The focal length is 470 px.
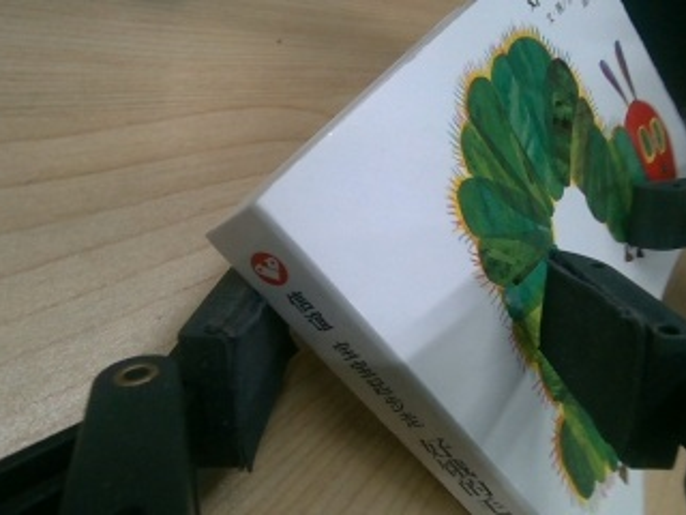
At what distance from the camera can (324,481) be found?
0.10m

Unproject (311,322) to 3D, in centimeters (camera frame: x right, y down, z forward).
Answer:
(-0.5, 1.1, 7.6)

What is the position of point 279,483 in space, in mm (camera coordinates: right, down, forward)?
(-13, 46, 95)

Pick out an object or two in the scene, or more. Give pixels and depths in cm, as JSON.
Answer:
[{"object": "book", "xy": [384, 215], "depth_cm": 7.7}]

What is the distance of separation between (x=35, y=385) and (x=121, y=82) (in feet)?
0.27

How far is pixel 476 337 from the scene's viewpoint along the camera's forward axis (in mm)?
84

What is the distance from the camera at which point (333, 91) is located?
0.18 metres

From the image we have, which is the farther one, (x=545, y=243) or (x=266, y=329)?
(x=545, y=243)

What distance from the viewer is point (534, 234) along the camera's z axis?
0.10 metres

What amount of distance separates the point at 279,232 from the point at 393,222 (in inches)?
0.83

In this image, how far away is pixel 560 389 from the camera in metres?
0.10

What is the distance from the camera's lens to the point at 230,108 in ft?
0.47

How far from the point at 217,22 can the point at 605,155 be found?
141 millimetres

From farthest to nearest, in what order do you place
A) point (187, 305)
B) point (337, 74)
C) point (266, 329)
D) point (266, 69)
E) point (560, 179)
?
point (337, 74)
point (266, 69)
point (560, 179)
point (187, 305)
point (266, 329)

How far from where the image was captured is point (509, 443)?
0.08 meters

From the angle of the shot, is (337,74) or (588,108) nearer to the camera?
(588,108)

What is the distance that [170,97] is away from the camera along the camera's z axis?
13.3 cm

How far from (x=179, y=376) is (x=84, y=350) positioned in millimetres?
36
